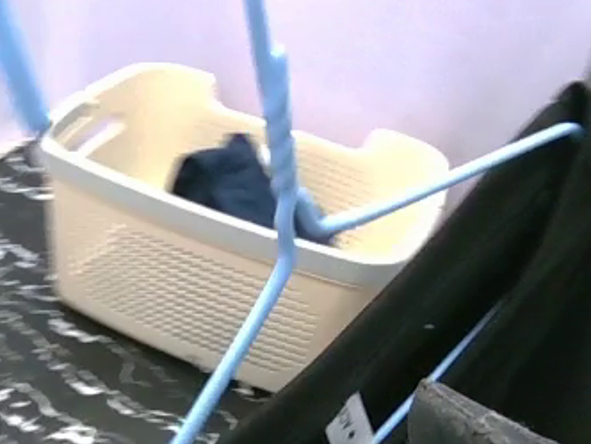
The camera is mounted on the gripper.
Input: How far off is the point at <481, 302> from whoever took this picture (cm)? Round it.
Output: The point at <481, 302> sits about 26 cm away.
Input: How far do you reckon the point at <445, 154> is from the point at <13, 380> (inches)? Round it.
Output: 21 in or so.
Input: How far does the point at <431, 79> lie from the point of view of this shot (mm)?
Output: About 808 mm from the camera.
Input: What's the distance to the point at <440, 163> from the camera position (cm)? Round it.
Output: The depth is 76 cm.
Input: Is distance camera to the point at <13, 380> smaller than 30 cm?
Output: No
